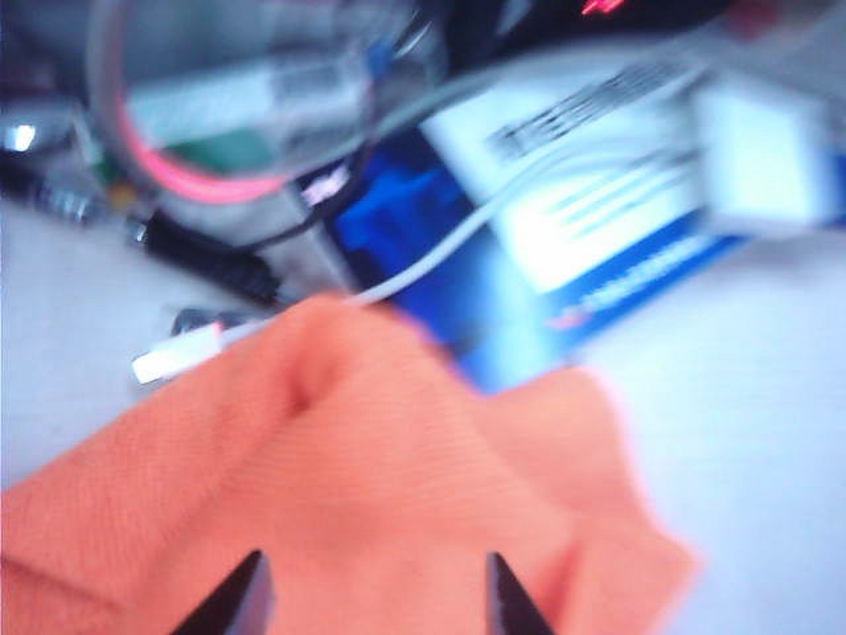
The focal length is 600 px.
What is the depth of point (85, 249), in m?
0.20
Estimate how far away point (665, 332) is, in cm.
21.8
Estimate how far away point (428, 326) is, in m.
0.18
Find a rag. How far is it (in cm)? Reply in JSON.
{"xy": [358, 491], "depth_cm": 13.8}
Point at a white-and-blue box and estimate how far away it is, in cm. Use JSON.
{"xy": [595, 225], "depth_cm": 19.8}
